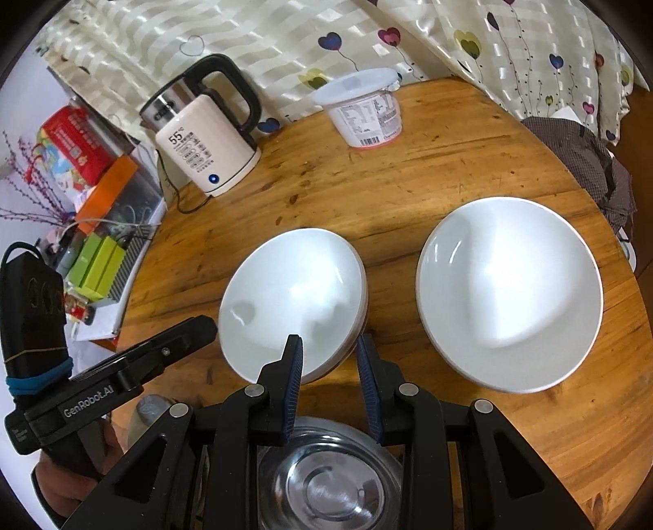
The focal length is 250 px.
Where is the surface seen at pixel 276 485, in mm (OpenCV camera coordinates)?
(-37, 158, 138)

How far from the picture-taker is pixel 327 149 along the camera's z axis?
346 millimetres

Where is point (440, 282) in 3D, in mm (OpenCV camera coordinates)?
(62, 3, 125)

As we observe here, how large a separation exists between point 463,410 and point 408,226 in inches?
7.01

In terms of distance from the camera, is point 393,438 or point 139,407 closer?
point 393,438

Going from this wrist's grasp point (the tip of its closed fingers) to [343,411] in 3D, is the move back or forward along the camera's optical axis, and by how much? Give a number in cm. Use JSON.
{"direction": "forward", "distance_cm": 3.4}

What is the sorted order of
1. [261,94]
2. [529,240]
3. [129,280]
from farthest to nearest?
[129,280], [261,94], [529,240]

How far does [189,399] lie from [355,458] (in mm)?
196

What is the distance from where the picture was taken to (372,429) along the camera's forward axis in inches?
2.92

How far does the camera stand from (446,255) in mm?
129

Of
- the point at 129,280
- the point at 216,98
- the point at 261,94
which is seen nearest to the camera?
the point at 216,98

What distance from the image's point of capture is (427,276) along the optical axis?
0.12m

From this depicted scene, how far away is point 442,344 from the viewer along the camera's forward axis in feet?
0.34

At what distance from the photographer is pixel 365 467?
0.423 ft

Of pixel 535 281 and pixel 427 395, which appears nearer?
pixel 427 395

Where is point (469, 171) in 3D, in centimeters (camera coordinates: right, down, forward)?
(15.1, -11.1, 21.7)

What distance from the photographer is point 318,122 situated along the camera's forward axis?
16.67 inches

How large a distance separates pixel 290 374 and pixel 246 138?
1.488 ft

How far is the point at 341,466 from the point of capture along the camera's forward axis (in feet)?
0.45

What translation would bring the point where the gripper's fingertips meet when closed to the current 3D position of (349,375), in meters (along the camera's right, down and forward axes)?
(0.016, 0.037, 0.046)

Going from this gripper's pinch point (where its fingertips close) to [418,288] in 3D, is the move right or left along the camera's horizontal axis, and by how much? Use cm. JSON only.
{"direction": "right", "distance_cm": 4.6}

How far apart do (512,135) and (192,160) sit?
49.1cm

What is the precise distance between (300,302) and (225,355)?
64 mm

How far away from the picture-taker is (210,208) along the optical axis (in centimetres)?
41.9

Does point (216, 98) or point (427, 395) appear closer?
point (427, 395)

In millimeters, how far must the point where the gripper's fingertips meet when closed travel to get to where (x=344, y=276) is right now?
43

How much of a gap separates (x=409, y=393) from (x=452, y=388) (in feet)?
0.30
